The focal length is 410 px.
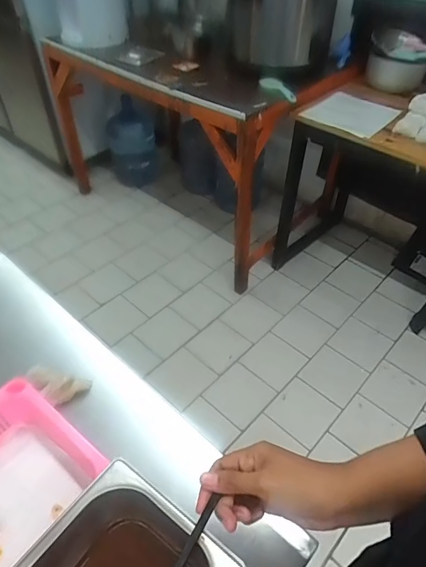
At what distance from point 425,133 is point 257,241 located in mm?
825

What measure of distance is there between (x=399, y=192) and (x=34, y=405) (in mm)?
1182

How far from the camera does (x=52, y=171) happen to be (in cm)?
216.8

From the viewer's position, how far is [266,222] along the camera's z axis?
5.959 feet

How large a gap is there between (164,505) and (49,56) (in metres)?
1.914

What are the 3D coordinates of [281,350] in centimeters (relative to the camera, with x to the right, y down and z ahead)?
(25.3, 25.1, 153.0)

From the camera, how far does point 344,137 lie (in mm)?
1257

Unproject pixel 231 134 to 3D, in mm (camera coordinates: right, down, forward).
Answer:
(59, -469, 1295)

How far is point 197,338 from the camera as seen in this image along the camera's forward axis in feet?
5.022

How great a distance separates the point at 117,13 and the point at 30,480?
5.846 feet

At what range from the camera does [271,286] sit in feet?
5.629

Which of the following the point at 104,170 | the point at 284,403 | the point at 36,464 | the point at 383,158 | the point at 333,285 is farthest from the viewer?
the point at 104,170

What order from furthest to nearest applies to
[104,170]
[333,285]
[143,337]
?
[104,170] > [333,285] > [143,337]

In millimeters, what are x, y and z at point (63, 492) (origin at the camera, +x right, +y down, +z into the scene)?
(-175, 244, 480)

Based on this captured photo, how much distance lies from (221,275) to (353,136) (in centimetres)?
77.1

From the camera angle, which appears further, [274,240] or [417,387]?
[274,240]

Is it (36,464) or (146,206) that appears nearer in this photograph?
(36,464)

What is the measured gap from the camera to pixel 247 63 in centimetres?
148.3

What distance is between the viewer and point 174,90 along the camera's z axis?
1.319 metres

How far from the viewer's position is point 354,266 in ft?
5.951

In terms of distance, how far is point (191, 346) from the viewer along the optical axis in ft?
4.978

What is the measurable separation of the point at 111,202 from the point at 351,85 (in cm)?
124.5

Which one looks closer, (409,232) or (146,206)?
(409,232)
